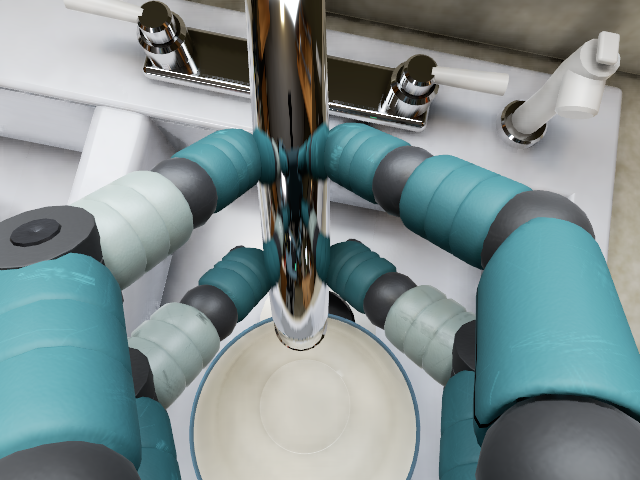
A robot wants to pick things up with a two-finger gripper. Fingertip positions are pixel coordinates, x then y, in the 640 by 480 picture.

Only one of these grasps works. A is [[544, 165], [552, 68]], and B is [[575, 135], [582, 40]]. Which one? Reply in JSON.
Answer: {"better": "B", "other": "finger_hits_object"}

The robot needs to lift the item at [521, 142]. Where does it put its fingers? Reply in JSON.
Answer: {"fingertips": [[526, 56], [627, 110]]}

